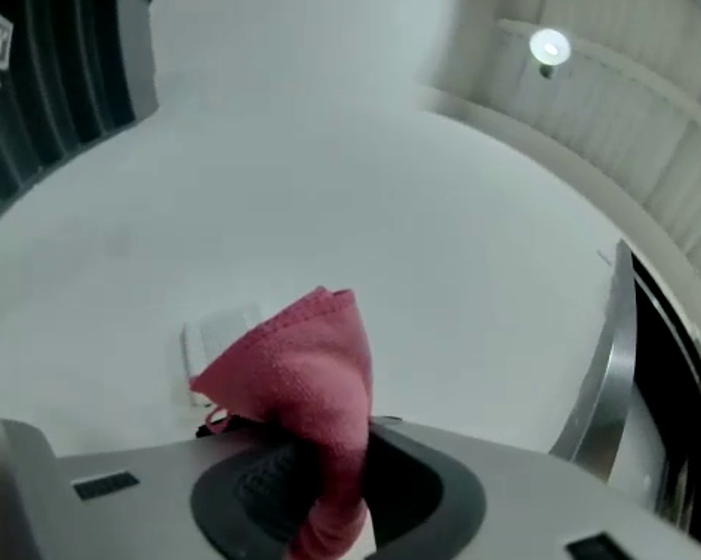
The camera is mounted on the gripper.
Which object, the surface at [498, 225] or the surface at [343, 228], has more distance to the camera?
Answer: the surface at [498, 225]
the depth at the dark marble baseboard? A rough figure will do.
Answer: not found
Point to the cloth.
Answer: [304, 388]
